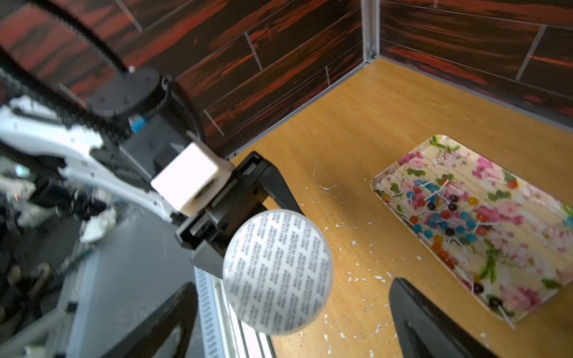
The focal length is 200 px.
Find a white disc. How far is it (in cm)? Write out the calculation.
Pixel: (277, 266)
Edge pixels: (223, 272), (333, 272)
Size in the image = 333 - 223 = 110 px
Real size ≈ 5.4 cm
Distance from the camera = focal length · real size / size in the image = 200 · 5.4 / 110 = 9.8 cm
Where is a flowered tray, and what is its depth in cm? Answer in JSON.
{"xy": [508, 259], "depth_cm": 32.4}
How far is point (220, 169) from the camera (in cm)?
11.2
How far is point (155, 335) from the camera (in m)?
0.071
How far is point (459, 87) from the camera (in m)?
0.539
